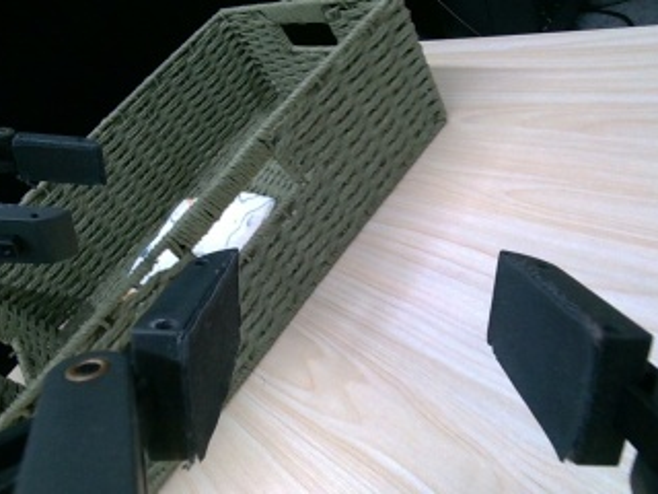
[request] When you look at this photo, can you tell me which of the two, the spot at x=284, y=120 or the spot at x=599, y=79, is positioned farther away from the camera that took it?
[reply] the spot at x=599, y=79
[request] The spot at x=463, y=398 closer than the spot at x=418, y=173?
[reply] yes
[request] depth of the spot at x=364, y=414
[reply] 0.267 m
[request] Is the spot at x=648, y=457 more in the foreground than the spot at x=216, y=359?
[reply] yes
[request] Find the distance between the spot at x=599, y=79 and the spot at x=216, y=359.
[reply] 0.371 m
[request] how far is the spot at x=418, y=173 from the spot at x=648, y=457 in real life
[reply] 0.322 m
